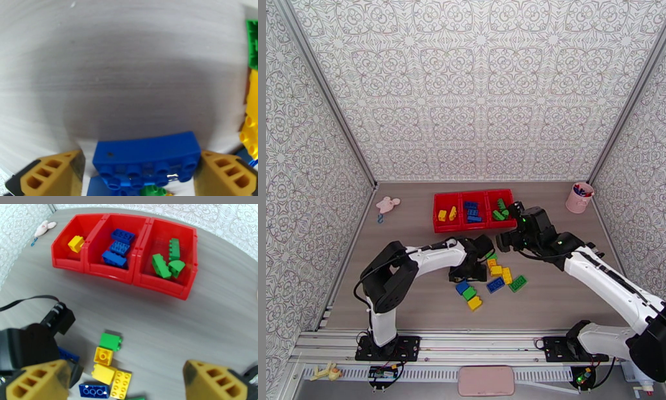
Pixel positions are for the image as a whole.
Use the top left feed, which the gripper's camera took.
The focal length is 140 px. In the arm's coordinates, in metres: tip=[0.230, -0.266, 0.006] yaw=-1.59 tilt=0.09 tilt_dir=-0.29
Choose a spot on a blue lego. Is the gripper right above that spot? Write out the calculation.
Blue lego: at (146, 158)
Spot straight below the gripper: (138, 160)
Offset right in the image ≈ 0.003 m
Offset up in the image ≈ 0.023 m
Image right, in the arm's axes = (cos(yaw), sin(yaw)) = (cos(-1.59), sin(-1.59)) = (-0.019, -1.000)
Image up, in the arm's axes = (-sin(yaw), cos(yaw)) = (1.000, -0.019)
Move = offset right × image right + offset up × image up = 0.003 × (-0.019, -1.000) + 0.023 × (1.000, -0.019) = (0.023, -0.003) m
New position = tip + move = (0.230, -0.266) + (0.023, -0.003) = (0.253, -0.269) m
Distance to move = √(0.023² + (-0.003)²) = 0.023 m
Lined up (within 0.02 m)? 0.023 ≥ 0.02, so no
